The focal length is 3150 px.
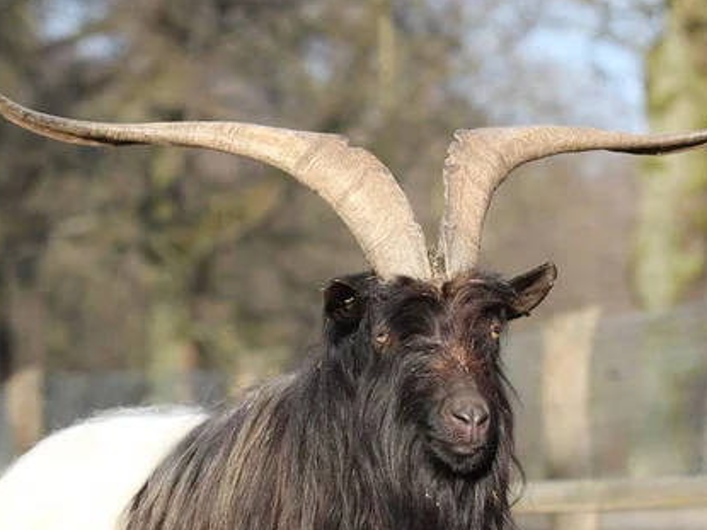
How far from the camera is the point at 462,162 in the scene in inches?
408

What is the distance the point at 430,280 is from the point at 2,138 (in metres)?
30.0

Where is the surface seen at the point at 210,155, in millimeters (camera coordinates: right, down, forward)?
(-2275, -1733, 50159)

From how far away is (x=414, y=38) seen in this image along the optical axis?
41.8 m

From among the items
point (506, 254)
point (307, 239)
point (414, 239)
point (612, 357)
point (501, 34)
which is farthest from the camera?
point (506, 254)

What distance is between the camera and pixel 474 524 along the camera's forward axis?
949 centimetres

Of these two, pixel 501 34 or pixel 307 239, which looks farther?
pixel 307 239

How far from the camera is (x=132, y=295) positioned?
58456 millimetres

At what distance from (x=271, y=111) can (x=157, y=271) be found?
3291 millimetres

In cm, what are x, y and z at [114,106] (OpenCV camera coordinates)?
(-298, -198, 3952)

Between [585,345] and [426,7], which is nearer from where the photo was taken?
[585,345]

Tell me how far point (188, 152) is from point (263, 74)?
277cm

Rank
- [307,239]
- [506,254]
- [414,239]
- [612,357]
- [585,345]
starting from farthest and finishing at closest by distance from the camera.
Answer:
[506,254] > [307,239] > [612,357] > [585,345] > [414,239]

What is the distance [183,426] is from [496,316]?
208cm

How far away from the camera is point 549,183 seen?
6093 centimetres

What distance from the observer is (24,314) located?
57.5 metres

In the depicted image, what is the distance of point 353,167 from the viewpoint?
1009 centimetres

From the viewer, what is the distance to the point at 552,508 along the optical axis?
14391 millimetres

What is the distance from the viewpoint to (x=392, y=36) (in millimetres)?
41024

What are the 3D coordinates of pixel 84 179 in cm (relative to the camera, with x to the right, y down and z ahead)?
(-388, -123, 4546)

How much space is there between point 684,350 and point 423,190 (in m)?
24.9

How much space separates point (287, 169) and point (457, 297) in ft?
3.12

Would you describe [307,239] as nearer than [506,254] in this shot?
Yes
